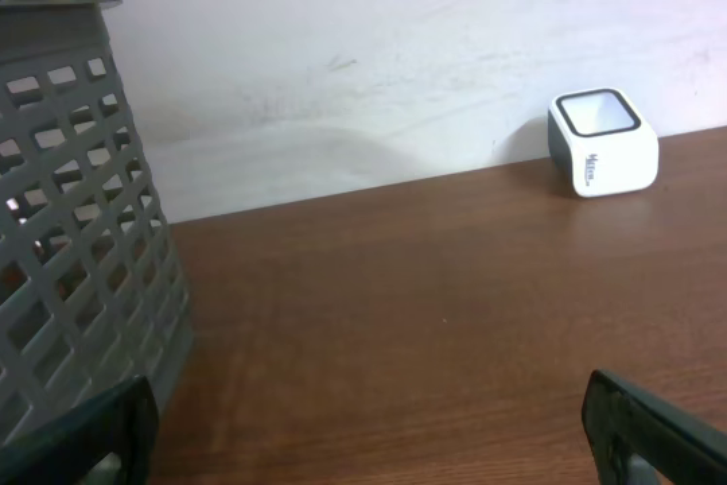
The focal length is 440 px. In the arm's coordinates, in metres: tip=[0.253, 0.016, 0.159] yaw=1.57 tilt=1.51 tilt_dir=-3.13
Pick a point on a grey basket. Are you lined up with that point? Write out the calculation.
Grey basket: pixel (35, 310)
Where the gripper would land, going straight down: below the picture
Offset right in the picture ≈ -0.177 m
Offset up in the picture ≈ 0.106 m
Picture right, in the arm's axes = (cos(yaw), sin(yaw)) = (cos(1.57), sin(1.57)) = (0.001, 1.000)
Picture up, in the arm's axes = (-sin(yaw), cos(yaw)) = (-1.000, 0.001)
Move = offset right * picture right + offset up * picture up = -0.177 * (0.001, 1.000) + 0.106 * (-1.000, 0.001) = (-0.106, -0.177) m
New position = tip + move = (0.253, 0.016) + (-0.106, -0.177) = (0.147, -0.161) m
Length of the move = sqrt((-0.106)^2 + (-0.177)^2) = 0.206 m
Lined up (within 0.02 m)? 0.206 >= 0.02, so no
